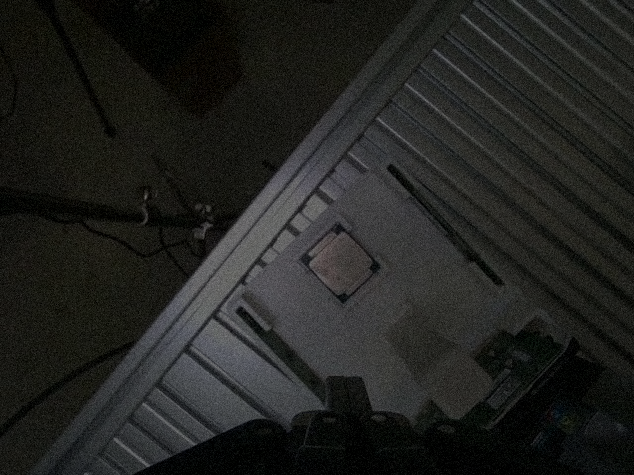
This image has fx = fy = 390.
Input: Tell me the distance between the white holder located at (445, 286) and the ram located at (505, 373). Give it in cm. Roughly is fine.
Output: Around 8 cm.
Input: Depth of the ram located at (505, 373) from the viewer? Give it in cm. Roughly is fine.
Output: Around 28 cm.
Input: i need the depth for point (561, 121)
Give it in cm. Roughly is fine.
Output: Around 34 cm.
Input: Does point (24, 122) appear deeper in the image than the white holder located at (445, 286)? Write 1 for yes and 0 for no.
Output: 1
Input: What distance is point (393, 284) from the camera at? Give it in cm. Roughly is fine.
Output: Around 33 cm.
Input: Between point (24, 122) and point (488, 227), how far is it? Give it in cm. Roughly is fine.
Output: Around 143 cm.
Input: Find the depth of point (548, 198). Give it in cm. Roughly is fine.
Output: Around 34 cm.
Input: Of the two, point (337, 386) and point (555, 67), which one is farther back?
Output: Point (555, 67).
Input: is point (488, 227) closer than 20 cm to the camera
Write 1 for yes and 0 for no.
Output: 0
